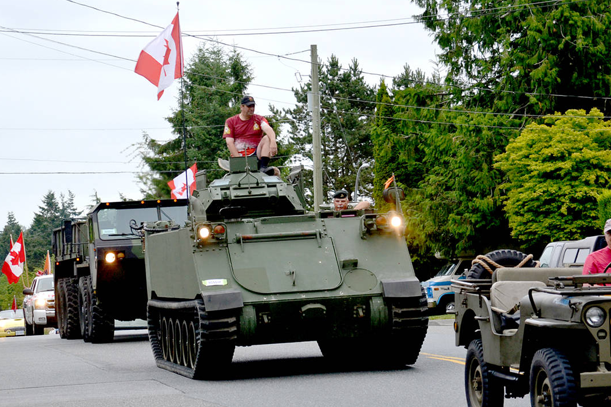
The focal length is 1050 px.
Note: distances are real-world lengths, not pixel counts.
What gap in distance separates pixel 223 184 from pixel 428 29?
94.3 ft

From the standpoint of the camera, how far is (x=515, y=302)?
318 inches

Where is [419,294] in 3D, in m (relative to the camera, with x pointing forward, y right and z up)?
(13.04, 1.41, -1.13)

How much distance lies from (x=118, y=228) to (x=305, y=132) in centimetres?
5465

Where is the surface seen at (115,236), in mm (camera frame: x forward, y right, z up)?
(22087, -3974, -689)

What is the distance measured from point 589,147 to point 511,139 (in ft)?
11.9

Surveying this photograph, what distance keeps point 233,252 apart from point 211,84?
51.1m

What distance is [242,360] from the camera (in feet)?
52.9

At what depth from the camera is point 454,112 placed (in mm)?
40026

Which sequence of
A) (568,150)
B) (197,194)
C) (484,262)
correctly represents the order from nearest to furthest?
(484,262) < (197,194) < (568,150)

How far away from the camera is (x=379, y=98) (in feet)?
173

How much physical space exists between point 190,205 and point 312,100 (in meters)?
15.8

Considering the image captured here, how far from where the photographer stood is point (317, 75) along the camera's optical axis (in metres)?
31.2

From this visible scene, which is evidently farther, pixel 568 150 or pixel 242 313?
pixel 568 150

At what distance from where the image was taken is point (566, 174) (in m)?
32.5

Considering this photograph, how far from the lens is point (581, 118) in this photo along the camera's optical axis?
33.0 m

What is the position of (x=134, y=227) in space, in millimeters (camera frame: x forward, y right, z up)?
(21946, -3568, -506)

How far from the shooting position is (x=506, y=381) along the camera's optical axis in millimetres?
7715

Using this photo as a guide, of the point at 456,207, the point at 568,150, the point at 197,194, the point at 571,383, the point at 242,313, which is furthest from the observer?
the point at 456,207

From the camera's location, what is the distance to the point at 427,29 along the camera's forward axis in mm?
41756

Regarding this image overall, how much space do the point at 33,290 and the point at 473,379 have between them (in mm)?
28198

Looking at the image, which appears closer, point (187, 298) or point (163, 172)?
point (187, 298)
